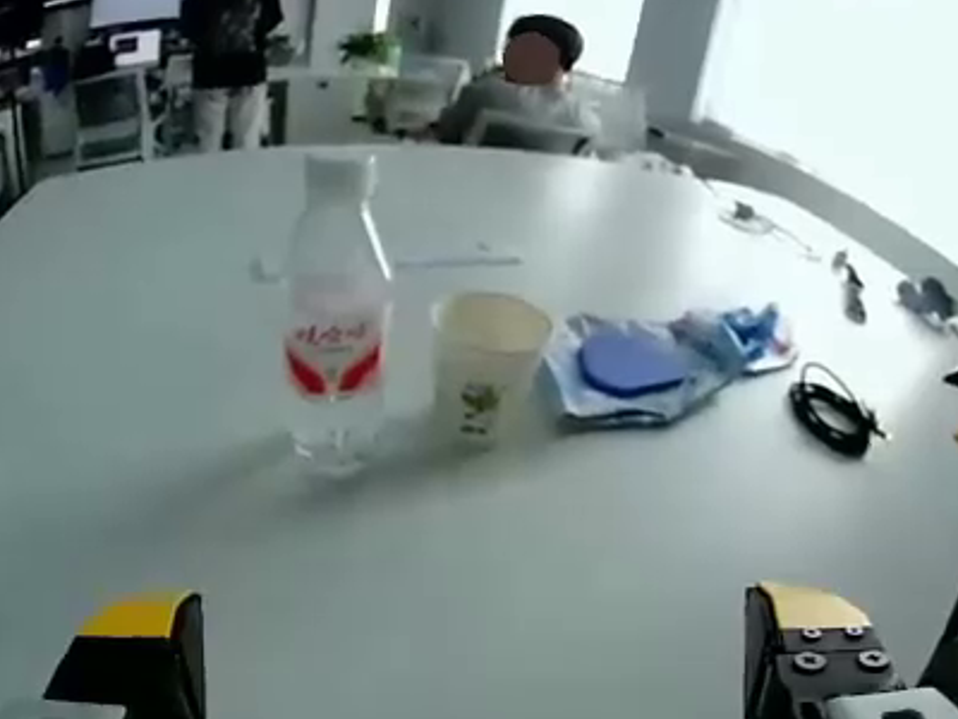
Input: I need to know whether the paper cup at pixel 489,367 is too wide for fingers that open to 1 inch. Is it? Return a boolean.
Output: true
Input: Seen from the wrist camera, is moving the blue-and-pink packet at pixel 741,329 toward the paper cup at pixel 489,367 a move to the right or to the left?
Output: left
Input: Which way, right or left, should the blue disc at pixel 628,367 be shifted to be centred horizontally in the image?
Output: left
Input: Does moving the blue-and-pink packet at pixel 741,329 to where the paper cup at pixel 489,367 is mean moving it farther from the camera or closer to the camera?
Output: closer
